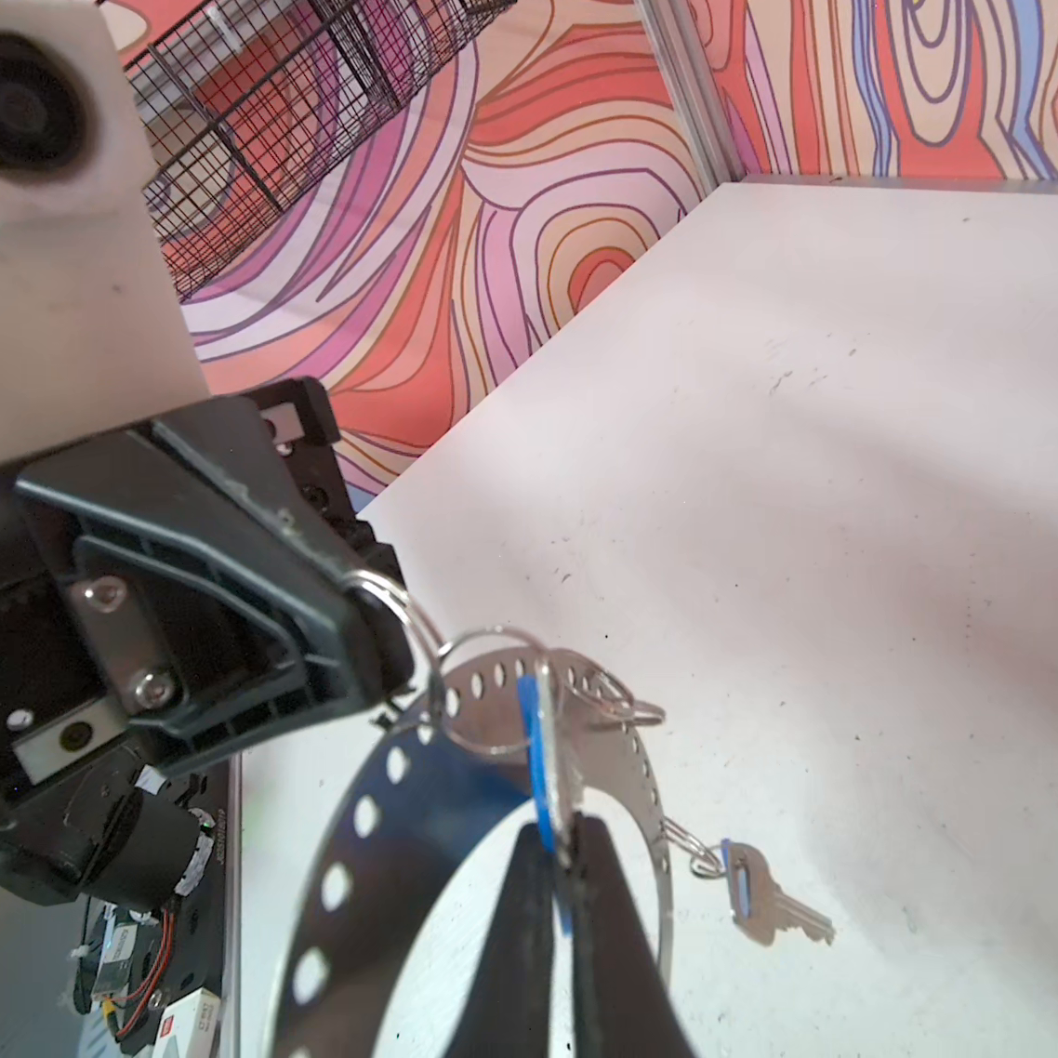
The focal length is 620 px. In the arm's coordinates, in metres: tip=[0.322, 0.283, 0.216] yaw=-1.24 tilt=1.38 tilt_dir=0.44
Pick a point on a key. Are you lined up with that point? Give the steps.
Key: at (769, 912)
Going straight down, the gripper lands: below the picture
Error right in the picture ~ -0.009 m
Error up in the picture ~ 0.052 m
Picture right, in the arm's axes = (cos(yaw), sin(yaw)) = (cos(-1.24), sin(-1.24)) = (0.325, -0.946)
Picture up, in the arm's axes = (-sin(yaw), cos(yaw)) = (0.946, 0.325)
Move = error right * picture right + error up * picture up = -0.009 * (0.325, -0.946) + 0.052 * (0.946, 0.325) = (0.046, 0.025) m
Target = tip + move = (0.322, 0.283) + (0.046, 0.025) = (0.368, 0.308) m
Length of the move = sqrt(0.046**2 + 0.025**2) = 0.052 m
Lined up (within 0.02 m)? 0.052 >= 0.02, so no
